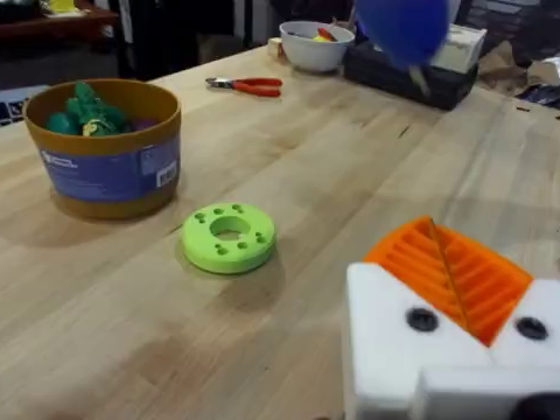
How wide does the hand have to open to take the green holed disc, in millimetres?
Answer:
About 84 mm.
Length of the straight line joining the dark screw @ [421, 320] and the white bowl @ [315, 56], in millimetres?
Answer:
I'd say 781 mm.
